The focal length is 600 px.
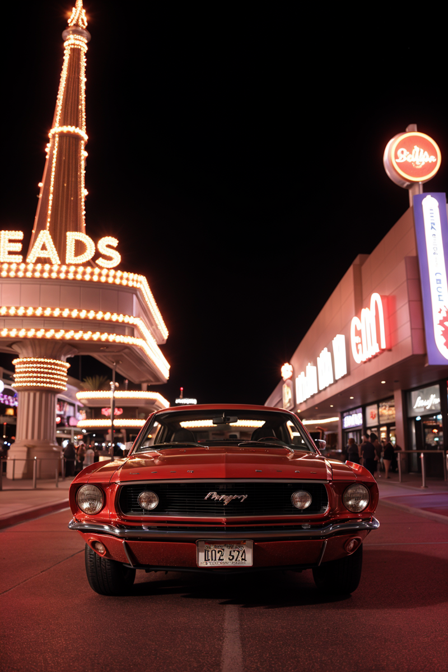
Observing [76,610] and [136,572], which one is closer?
[76,610]

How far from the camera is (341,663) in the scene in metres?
3.41

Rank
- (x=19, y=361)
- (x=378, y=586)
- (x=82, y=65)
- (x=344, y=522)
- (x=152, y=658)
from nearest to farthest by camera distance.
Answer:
(x=152, y=658)
(x=344, y=522)
(x=378, y=586)
(x=19, y=361)
(x=82, y=65)

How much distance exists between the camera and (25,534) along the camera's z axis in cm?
920

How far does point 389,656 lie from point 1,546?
600cm

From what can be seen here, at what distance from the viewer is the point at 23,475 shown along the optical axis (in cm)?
2319

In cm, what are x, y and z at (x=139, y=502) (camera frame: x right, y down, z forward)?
(-63, 124, 450)

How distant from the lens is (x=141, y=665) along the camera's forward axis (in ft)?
11.2

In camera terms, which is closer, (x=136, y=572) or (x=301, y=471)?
(x=301, y=471)

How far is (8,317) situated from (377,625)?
68.0 feet

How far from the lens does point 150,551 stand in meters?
4.33

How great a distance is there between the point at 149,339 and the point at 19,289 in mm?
8627

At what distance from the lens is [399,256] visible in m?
21.6

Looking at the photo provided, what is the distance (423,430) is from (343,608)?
70.5 feet

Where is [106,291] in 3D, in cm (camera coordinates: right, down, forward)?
(-468, -177, 2389)

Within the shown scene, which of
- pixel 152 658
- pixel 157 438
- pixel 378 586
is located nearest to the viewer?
pixel 152 658

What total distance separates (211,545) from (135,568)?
0.64 meters

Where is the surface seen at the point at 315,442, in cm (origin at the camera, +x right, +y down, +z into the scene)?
(98, 113, 642)

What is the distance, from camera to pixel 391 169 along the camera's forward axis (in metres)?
22.4

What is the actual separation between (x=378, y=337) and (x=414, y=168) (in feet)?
21.1

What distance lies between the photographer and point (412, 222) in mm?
20219

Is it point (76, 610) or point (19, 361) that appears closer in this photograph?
point (76, 610)

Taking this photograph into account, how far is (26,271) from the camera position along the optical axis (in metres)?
22.9
